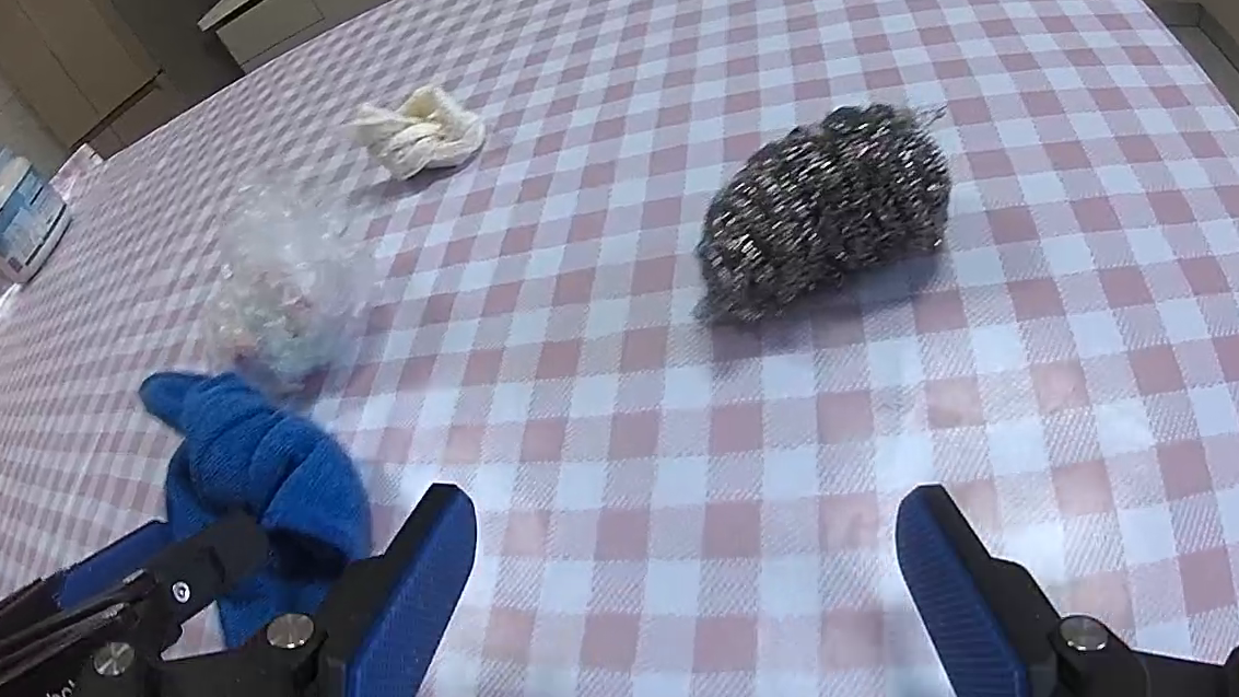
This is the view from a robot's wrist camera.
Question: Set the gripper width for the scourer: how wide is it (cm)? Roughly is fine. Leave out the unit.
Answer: 4

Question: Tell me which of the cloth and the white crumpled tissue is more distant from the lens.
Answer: white crumpled tissue

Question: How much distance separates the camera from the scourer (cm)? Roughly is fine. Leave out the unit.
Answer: 16

